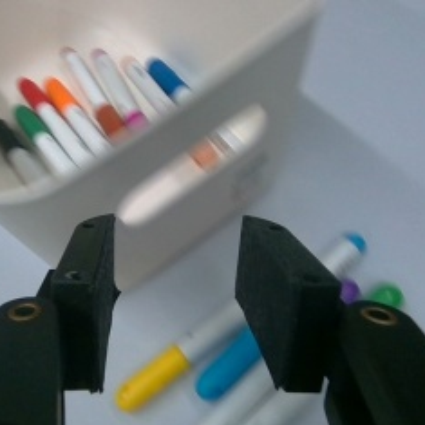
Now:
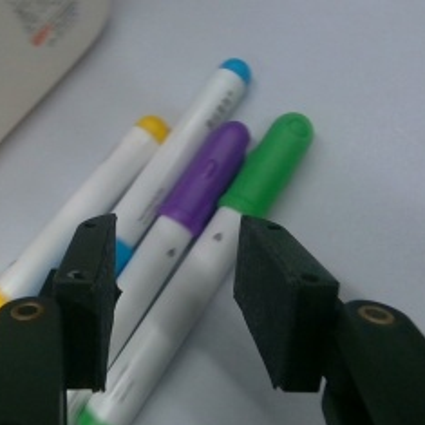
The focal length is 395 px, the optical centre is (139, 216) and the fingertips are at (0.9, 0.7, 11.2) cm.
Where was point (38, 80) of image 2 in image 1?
[222, 216]
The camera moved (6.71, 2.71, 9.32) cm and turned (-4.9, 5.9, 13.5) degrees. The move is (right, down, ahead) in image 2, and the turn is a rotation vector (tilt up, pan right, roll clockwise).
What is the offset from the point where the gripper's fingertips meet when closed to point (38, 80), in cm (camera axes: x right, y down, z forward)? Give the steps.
In image 1: (222, 216)
Lens distortion: small
Without the rotation = (222, 216) rotated by (4.9, -5.9, -13.5) degrees = (175, 168)
Parallax in x = 175 − 38 = 137 px
Pixels from centre = 175 − 139 = 36 px
Depth = (focal length × move right − pixels from centre × move ahead) ÷ parallax = (395 × 6.71 − 36 × 9.32) ÷ 137 = (2650.45 − 335.52) ÷ 137 = 2314.93 ÷ 137 = 16.9 cm
Right of the camera = (x − centre x) × depth ÷ focal length = (38 − 139) × 16.9 ÷ 395 = -4.3 cm
Down from the camera = (y − centre y) × depth ÷ focal length = (80 − 216) × 16.9 ÷ 395 = -5.8 cm
Offset = (right, down, depth) − fingertips = (-4.3, -5.8, 16.9) − (0.9, 0.7, 11.2) = (-5.2, -6.5, 5.7) cm
Is that point where the fingertips would close? no
